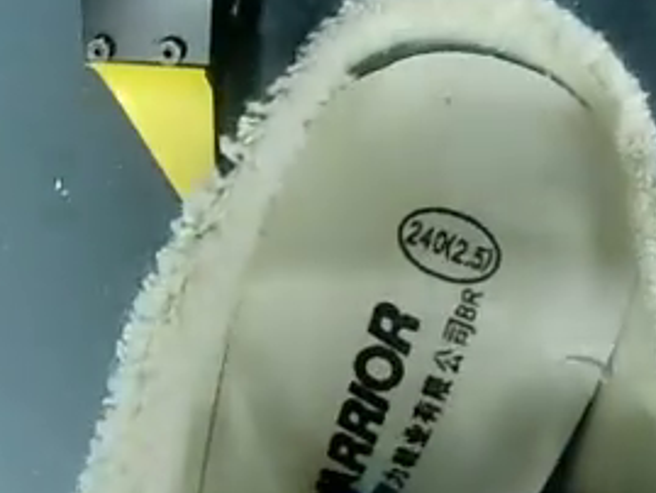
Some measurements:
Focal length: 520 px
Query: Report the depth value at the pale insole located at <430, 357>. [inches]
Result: 3.6
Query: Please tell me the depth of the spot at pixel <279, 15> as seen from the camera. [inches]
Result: 4.3
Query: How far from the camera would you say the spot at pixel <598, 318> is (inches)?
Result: 3.3
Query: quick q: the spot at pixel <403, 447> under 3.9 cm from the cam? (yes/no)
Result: no
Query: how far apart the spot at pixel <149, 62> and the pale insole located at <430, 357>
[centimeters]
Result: 7.0
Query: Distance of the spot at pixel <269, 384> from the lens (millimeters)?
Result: 96
